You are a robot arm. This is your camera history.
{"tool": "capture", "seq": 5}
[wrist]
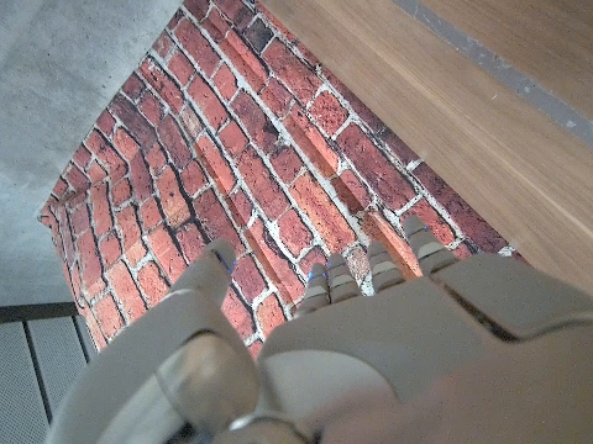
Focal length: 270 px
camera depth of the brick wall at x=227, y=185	66.3 cm
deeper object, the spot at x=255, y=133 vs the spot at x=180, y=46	the spot at x=180, y=46
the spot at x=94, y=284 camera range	69.9 cm
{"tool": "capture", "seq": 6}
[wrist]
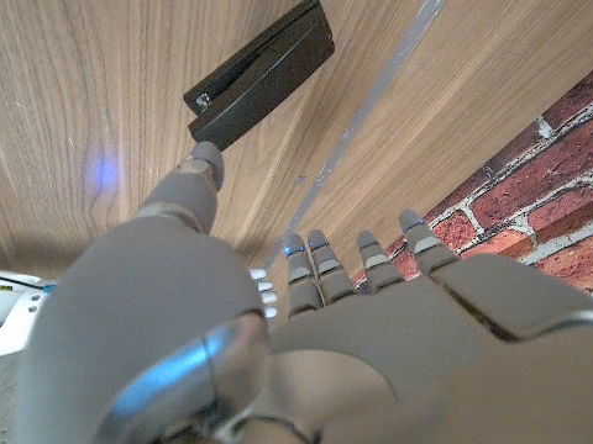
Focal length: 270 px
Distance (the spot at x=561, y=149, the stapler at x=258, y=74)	43.2 cm
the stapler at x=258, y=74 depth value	23.4 cm
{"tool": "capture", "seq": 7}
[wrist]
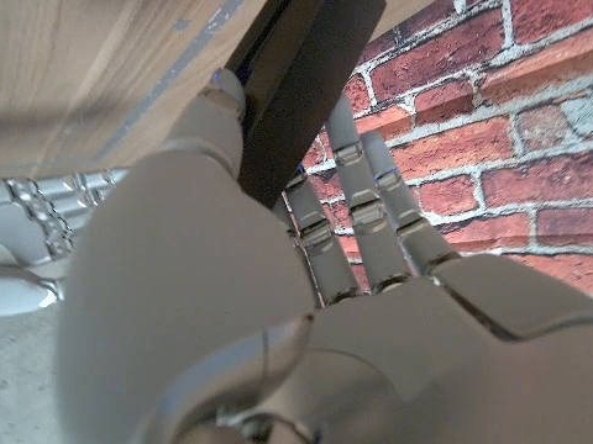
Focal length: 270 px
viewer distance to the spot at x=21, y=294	26.9 cm
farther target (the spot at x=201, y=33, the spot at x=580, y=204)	the spot at x=580, y=204
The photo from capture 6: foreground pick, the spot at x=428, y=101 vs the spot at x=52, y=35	the spot at x=52, y=35
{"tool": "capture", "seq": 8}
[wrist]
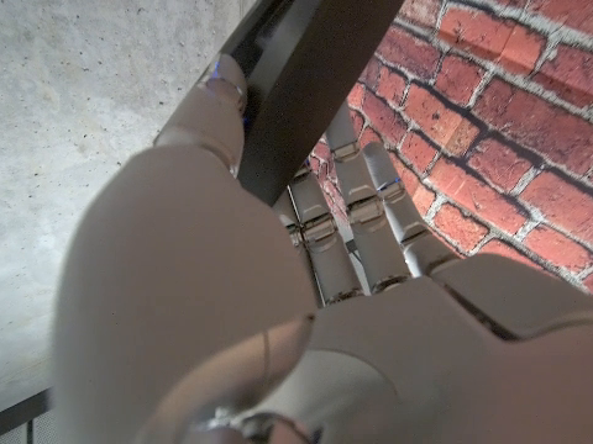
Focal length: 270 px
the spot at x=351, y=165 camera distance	12.3 cm
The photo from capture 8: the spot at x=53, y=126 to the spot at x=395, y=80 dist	77.7 cm
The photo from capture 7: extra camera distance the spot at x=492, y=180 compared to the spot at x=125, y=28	15.7 cm
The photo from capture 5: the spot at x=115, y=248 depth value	71.0 cm
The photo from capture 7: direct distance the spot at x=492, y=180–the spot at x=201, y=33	43.4 cm
